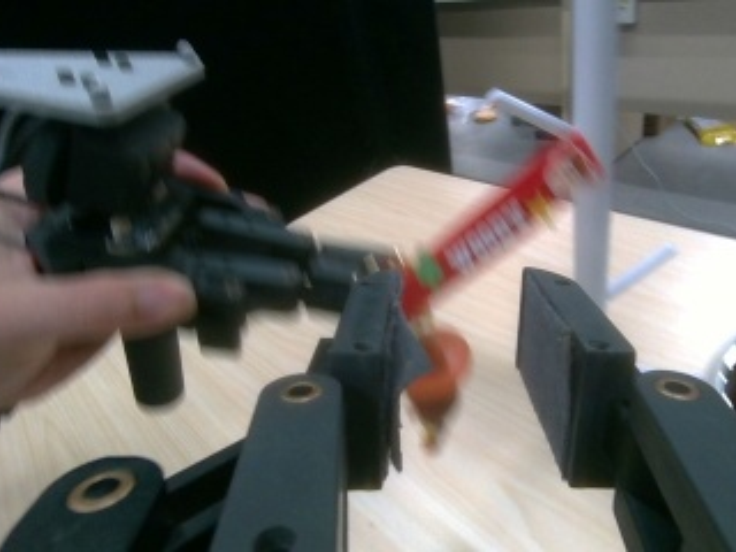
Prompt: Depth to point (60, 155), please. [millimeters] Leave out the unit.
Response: 182

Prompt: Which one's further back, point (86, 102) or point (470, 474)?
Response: point (470, 474)

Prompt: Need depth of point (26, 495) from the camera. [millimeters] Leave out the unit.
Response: 396

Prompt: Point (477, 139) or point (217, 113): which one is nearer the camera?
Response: point (217, 113)

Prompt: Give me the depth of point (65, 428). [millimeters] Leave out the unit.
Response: 446

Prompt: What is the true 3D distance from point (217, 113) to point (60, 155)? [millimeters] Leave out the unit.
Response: 589

